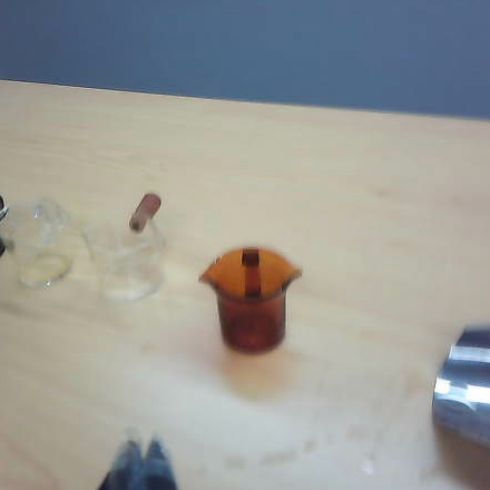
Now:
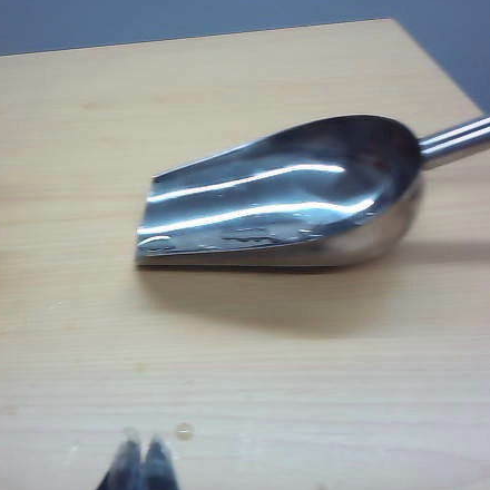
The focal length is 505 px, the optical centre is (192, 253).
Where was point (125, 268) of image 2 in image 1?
[421, 417]
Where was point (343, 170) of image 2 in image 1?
out of view
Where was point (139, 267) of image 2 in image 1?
[436, 424]
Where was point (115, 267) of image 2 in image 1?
[409, 413]
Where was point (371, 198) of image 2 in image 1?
out of view
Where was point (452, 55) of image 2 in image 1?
out of view
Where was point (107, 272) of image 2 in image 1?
[401, 416]
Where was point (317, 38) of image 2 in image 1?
out of view
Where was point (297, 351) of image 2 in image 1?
out of view
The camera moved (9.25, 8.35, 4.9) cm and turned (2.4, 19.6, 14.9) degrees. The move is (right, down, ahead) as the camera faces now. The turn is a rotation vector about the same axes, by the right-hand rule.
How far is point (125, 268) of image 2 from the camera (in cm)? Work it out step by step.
Match in image 1: (421, 417)
Lens distortion: small
Without the rotation = (421, 417) rotated by (-2.4, -19.6, -14.9) degrees = (270, 385)
Shift in x = 270 − 125 = 145 px
Pixels from centre = 270 − 192 = 78 px
Depth = (focal length × move right − pixels from centre × move ahead) ÷ shift = (505 × 9.25 − 78 × 4.9) ÷ 145 = (4671.25 − 382.2) ÷ 145 = 4289.05 ÷ 145 = 29.6 cm
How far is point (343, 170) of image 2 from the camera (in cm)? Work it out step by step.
Match in image 1: out of view, so can't triangulate
Estimated depth ≈ 30.3 cm
